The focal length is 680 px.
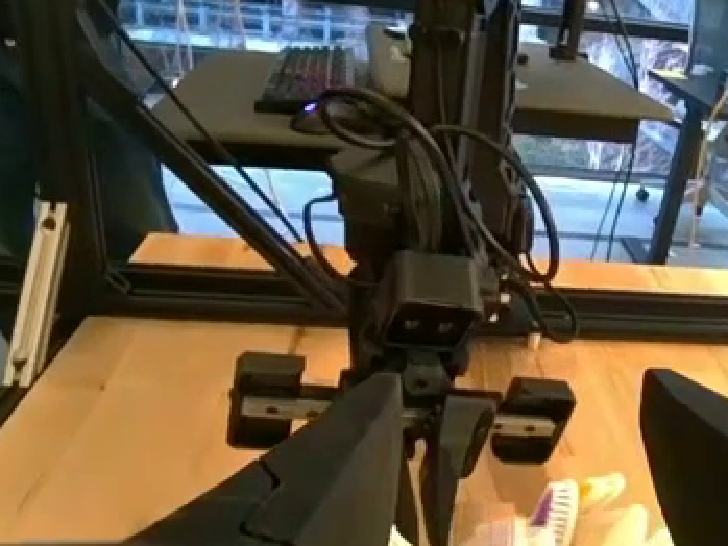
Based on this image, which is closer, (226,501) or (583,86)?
(226,501)

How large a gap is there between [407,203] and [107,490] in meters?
0.275

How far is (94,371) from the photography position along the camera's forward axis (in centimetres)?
57.5

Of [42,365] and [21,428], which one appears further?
[42,365]

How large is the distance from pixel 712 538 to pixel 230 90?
1.138 meters

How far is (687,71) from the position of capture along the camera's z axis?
107.91 inches

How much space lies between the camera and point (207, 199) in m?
0.587

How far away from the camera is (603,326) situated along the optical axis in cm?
64.8

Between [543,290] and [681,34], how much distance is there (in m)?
3.232

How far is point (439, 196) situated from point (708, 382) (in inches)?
14.82

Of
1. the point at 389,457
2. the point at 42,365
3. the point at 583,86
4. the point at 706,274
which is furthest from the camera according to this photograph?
the point at 583,86

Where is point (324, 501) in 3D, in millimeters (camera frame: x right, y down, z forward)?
(-4, 22, 66)

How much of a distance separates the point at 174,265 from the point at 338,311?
6.96 inches

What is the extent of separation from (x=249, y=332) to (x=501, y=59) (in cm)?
32.8

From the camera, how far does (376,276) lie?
39.8cm

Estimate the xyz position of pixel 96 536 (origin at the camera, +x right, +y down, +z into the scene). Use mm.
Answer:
(-156, 157, 427)

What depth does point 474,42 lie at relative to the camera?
40.9 cm

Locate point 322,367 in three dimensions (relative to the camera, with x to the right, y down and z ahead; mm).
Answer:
(-33, 81, 592)

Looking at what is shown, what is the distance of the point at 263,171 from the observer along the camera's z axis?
99.0cm

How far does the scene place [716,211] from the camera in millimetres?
3361

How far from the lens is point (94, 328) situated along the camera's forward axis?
631mm

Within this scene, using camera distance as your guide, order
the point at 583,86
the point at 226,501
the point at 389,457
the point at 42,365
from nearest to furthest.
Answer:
the point at 226,501
the point at 389,457
the point at 42,365
the point at 583,86

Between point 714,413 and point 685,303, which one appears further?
point 685,303
